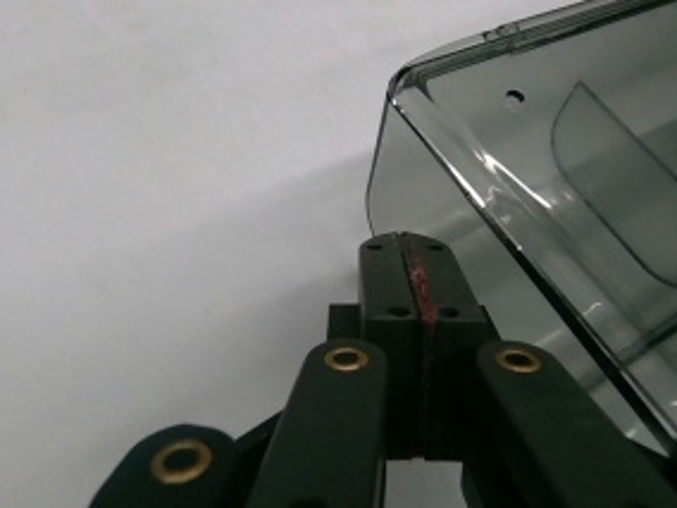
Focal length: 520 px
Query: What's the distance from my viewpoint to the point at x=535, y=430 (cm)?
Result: 5.6 cm
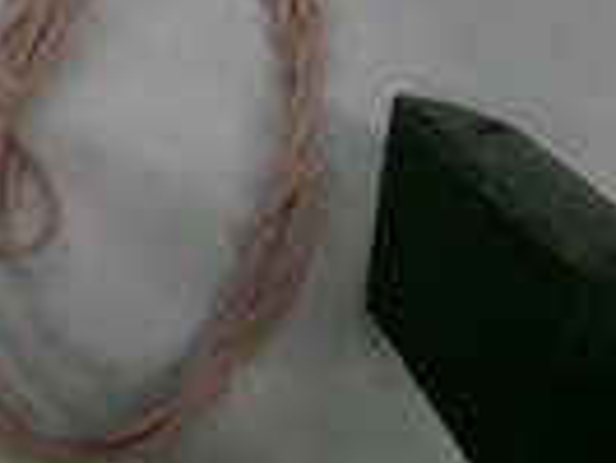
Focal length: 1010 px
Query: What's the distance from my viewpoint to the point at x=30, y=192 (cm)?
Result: 10.8 cm
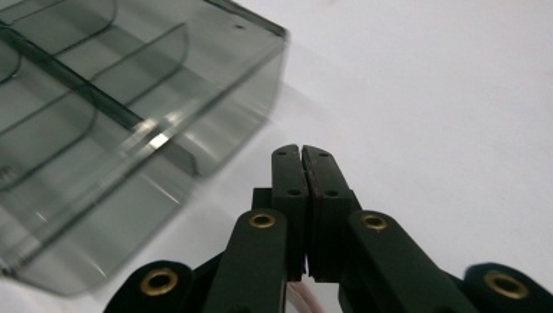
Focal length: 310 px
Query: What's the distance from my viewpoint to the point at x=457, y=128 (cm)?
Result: 17.9 cm
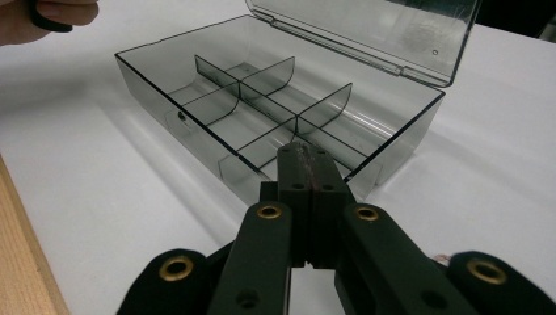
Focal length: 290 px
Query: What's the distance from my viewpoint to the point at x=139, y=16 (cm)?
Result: 37.9 cm
